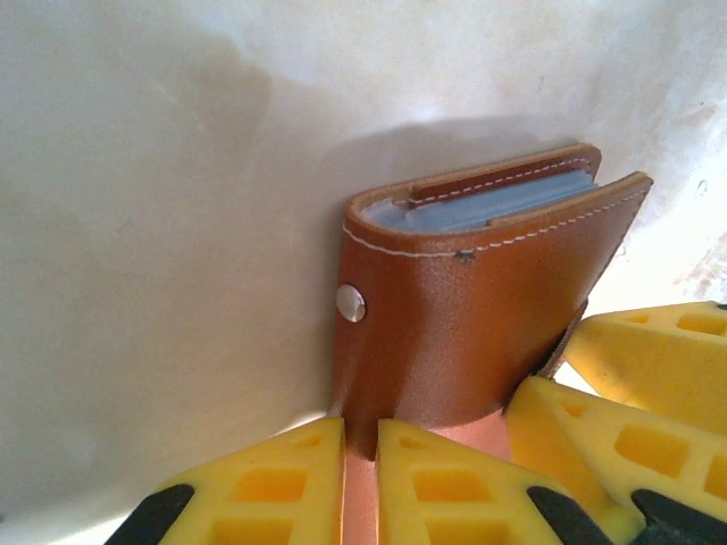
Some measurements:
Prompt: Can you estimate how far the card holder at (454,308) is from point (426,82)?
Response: 3.7 cm.

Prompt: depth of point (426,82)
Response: 7.1 cm.

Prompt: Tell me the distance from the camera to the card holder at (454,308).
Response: 7.5 cm.

